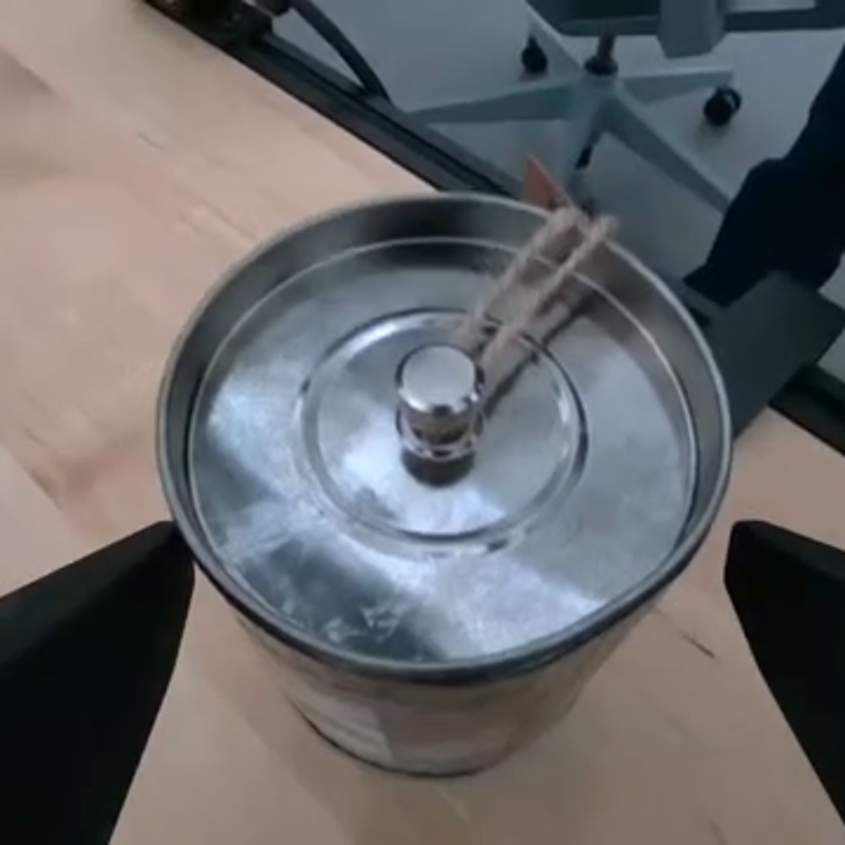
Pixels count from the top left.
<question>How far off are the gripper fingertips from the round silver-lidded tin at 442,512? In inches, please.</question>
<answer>0.5</answer>
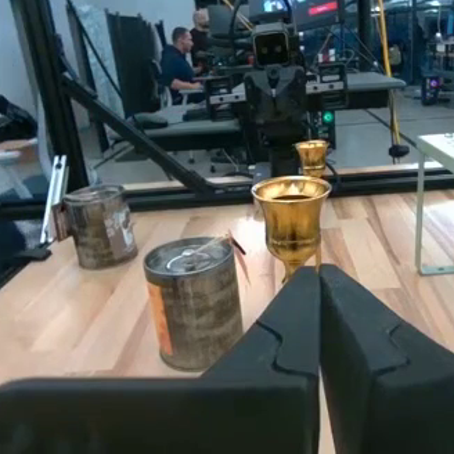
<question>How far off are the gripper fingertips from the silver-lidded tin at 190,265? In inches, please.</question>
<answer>10.0</answer>
